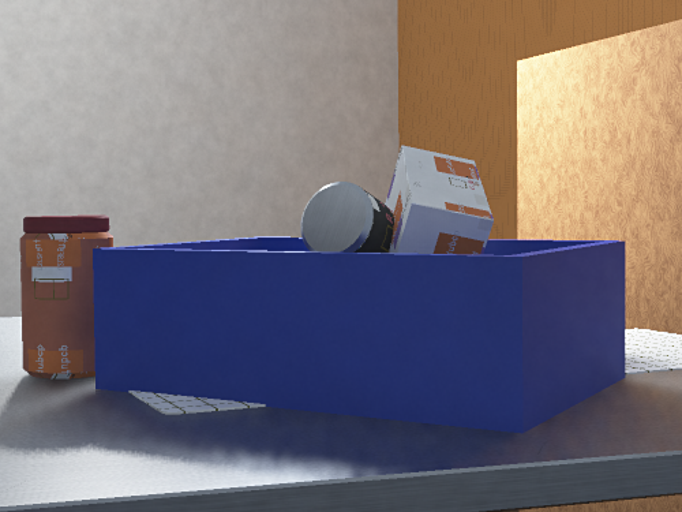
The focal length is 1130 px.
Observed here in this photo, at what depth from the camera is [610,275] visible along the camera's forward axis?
37.57 inches

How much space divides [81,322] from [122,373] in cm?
8.2

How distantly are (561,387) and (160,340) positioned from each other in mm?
321

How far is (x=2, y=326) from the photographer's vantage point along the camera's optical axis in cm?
141.6

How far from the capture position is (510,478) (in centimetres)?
68.3

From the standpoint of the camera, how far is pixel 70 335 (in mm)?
991

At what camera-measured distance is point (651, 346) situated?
3.901 ft

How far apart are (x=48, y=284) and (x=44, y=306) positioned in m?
0.020

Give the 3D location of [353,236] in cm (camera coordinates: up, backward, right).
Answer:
(1.5, -88.9, 1.0)

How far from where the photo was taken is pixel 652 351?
1.149m

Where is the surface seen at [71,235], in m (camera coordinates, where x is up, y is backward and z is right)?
(0.018, -0.990, -0.240)

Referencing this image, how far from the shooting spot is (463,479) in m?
0.673

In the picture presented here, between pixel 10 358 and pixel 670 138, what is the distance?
0.820 meters

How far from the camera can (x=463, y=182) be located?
0.925 m

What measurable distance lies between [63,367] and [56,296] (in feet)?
0.208

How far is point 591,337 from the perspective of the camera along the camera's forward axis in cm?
90.9

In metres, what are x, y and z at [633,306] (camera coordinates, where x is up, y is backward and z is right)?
(-0.065, -1.479, 0.378)
